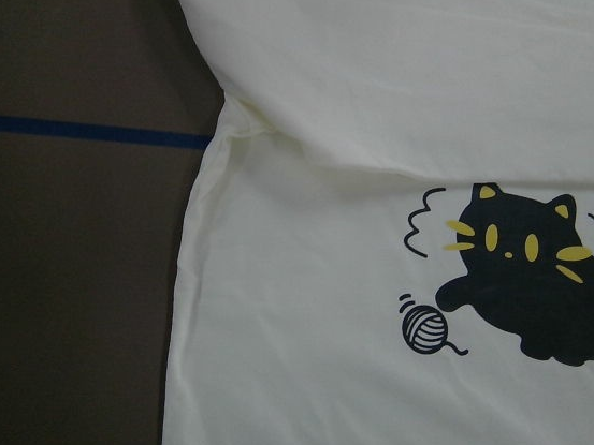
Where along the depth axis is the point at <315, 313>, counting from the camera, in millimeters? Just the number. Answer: 300
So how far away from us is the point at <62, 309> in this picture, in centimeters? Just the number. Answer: 28.1
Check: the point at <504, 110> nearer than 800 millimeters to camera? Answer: yes
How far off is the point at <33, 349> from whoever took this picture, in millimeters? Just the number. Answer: 274
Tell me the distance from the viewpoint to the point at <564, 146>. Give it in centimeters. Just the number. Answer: 36.5
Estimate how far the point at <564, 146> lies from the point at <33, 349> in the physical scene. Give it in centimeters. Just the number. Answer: 37.4
